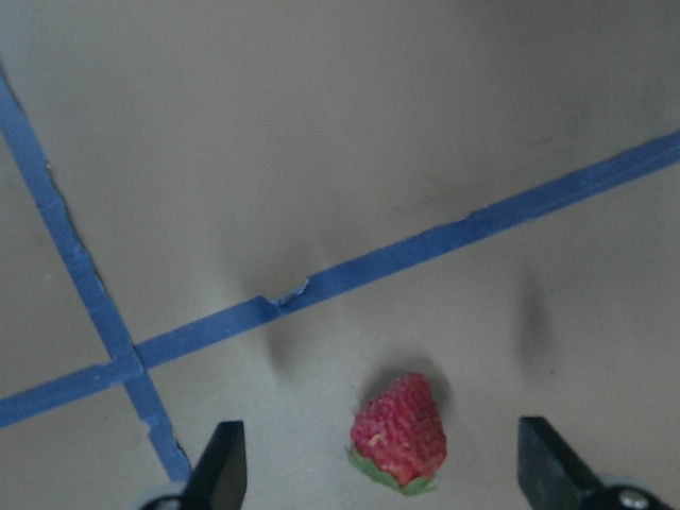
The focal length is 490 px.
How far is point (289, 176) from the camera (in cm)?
16.5
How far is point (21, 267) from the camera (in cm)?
17.0
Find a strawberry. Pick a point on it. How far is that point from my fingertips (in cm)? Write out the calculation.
Where the fingertips would meet: pixel (379, 434), depth ≈ 16.0 cm
Strawberry: pixel (397, 430), depth ≈ 15.4 cm
Forward = object depth − fingertip depth = 15.4 − 16.0 = -0.6 cm
Right of the fingertips ≈ 0.5 cm
Down from the fingertips ≈ -0.3 cm
Total distance = √(forward² + right² + down²) = √((-0.6)² + 0.5² + (-0.3)²) = 0.8 cm
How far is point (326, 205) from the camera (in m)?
0.167
